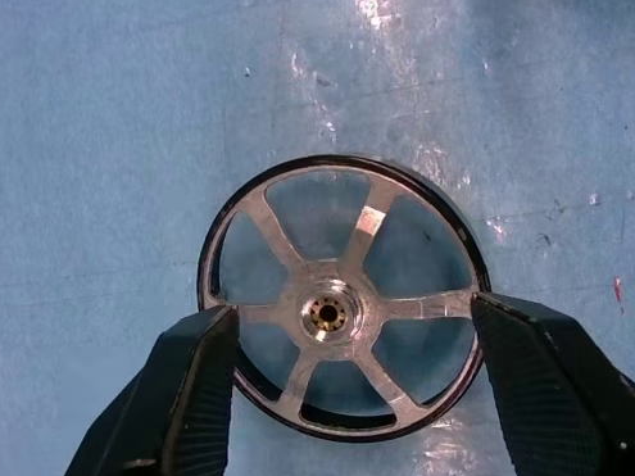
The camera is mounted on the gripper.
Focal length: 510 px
The nearer to the camera, of the spot at (198, 267) and the spot at (7, 418), is the spot at (198, 267).
The distance between the lens and the spot at (444, 81) is sixteen centimetres.
The z-distance from the camera to the spot at (399, 34) is sixteen centimetres.
The estimated depth of the spot at (630, 209) from the camera is fifteen centimetres.
